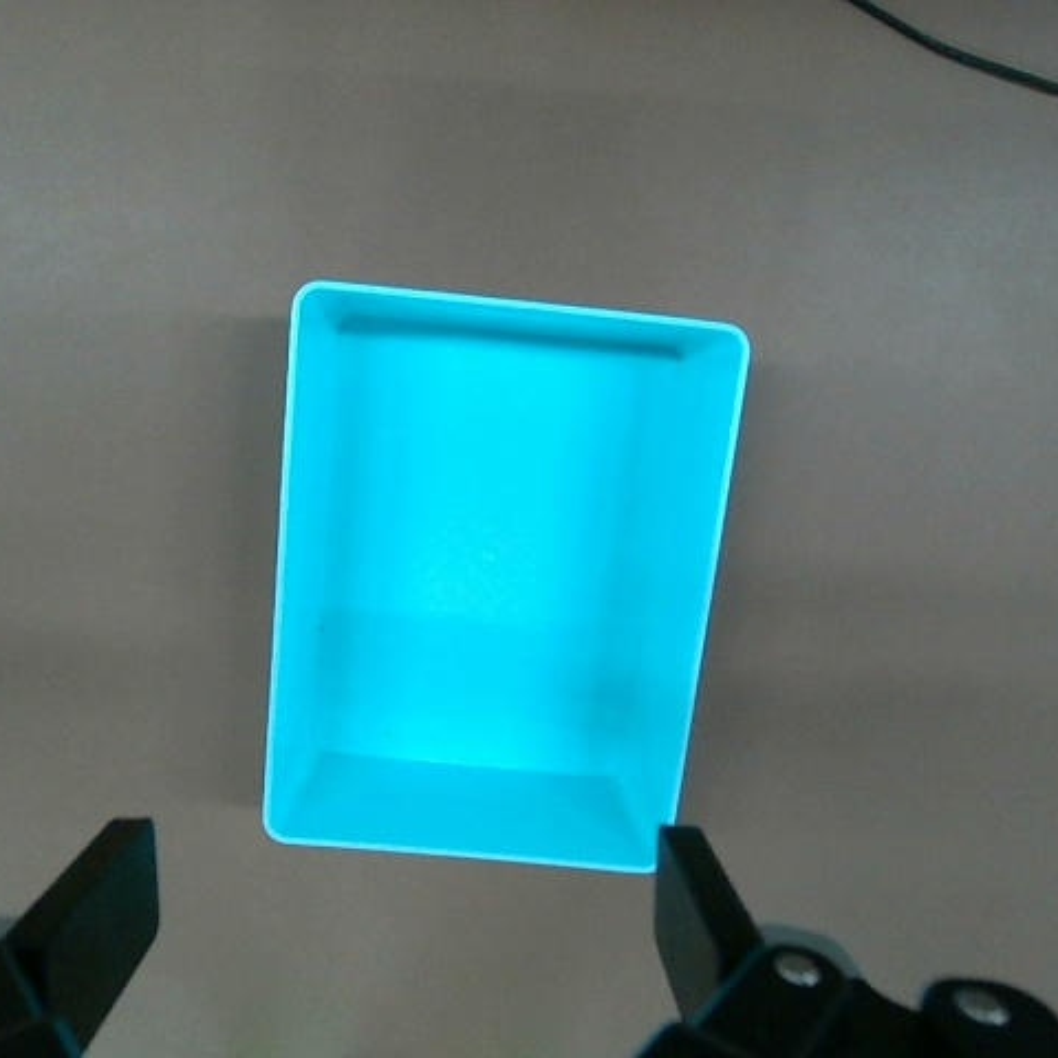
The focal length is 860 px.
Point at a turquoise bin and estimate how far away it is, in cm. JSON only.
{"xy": [505, 468], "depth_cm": 55.3}
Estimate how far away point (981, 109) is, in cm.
51.7
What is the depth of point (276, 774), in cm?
49.9
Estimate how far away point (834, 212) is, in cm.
52.7
